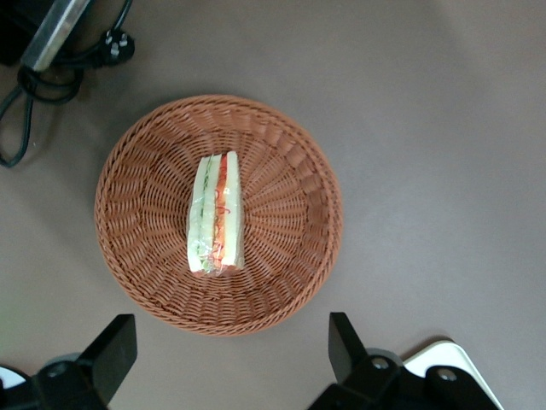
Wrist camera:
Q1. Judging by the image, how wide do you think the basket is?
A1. 29.6 cm

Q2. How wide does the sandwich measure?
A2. 5.9 cm

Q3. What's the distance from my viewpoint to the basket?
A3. 42.1 cm

